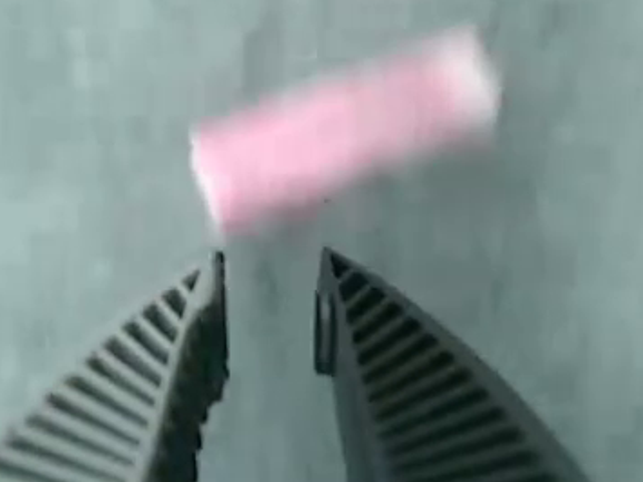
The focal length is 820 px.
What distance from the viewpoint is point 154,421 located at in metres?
0.10

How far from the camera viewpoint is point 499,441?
9.3cm

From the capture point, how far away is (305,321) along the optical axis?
0.595ft

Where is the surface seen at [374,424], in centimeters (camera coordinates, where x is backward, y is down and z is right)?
(-9.7, 2.1, 0.6)

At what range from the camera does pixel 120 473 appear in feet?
0.30

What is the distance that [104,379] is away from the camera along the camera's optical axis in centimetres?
10.2

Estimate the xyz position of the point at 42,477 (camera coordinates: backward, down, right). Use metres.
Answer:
(-0.089, 0.025, -0.030)

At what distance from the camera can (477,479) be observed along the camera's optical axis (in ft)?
0.29

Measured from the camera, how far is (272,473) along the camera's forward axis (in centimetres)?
17.5

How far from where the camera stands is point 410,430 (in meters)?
0.10

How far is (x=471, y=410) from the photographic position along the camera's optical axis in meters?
0.10

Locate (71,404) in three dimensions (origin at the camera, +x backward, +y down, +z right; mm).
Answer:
(-98, 19, -29)
